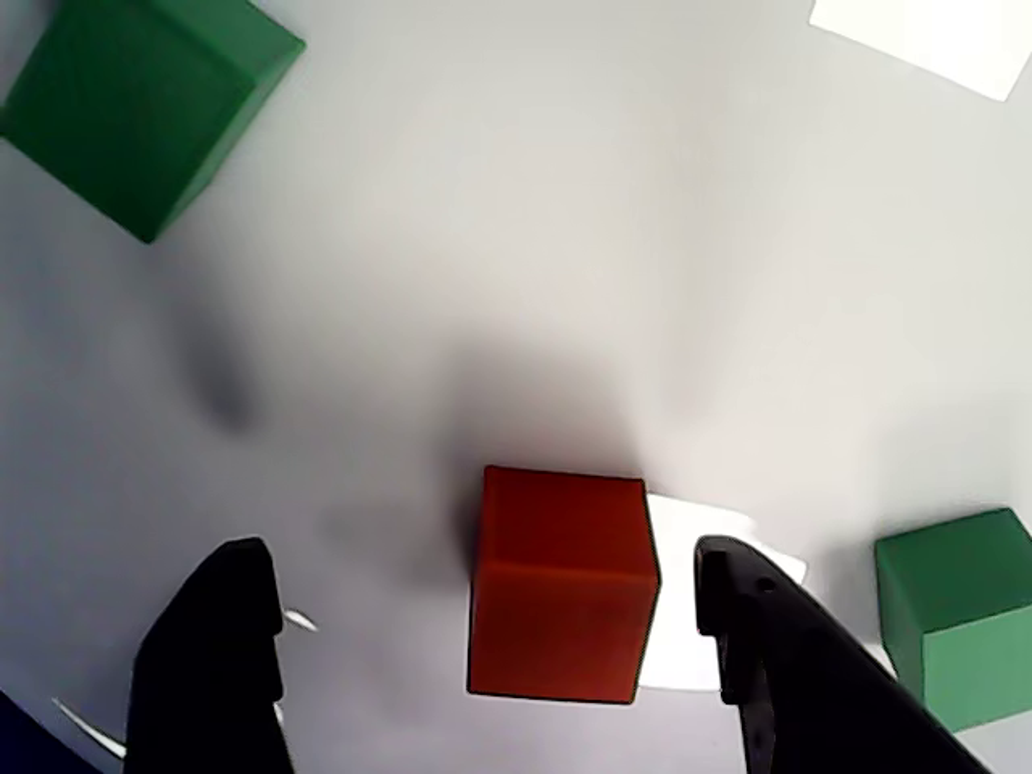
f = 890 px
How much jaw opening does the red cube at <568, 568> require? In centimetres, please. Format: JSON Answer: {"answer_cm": 2.1}
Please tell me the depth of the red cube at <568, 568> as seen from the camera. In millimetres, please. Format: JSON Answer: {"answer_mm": 101}
